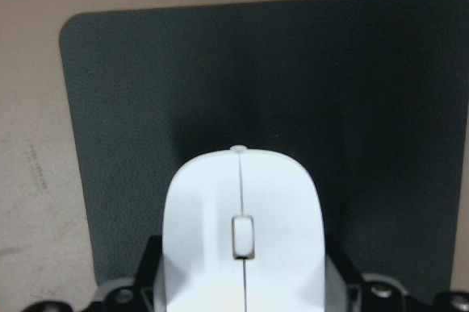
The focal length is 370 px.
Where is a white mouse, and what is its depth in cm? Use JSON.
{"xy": [244, 249], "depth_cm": 12.6}
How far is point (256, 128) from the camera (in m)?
0.156
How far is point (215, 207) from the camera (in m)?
0.127
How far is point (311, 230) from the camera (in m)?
0.126
